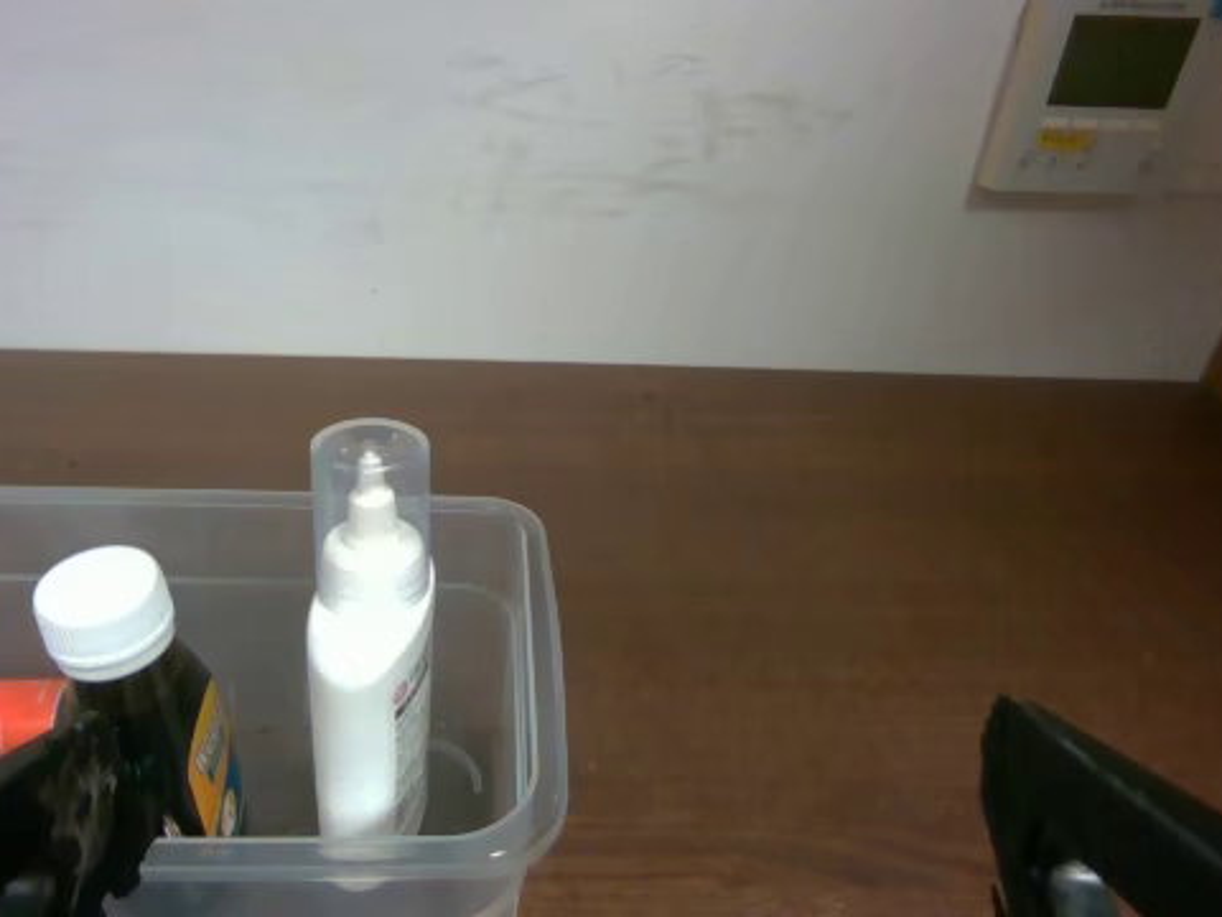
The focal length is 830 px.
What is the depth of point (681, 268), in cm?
59.3
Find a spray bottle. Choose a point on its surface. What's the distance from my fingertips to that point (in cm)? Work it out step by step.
Where the fingertips would meet: at (517, 759), depth ≈ 9.5 cm
Spray bottle: at (370, 648), depth ≈ 20.7 cm
Ahead = object depth − fingertip depth = 20.7 − 9.5 = 11.2 cm
Right of the fingertips ≈ -3.7 cm
Down from the fingertips ≈ 1.3 cm
Straight-line distance = √(ahead² + right² + down²) = √(11.2² + (-3.7)² + 1.3²) = 11.9 cm
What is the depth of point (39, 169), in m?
0.564
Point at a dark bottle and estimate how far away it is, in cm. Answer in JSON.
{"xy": [133, 689], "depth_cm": 20.5}
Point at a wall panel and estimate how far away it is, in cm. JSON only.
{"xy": [1131, 100], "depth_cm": 52.9}
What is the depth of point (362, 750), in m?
0.216
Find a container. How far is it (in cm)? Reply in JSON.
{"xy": [507, 546], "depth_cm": 26.6}
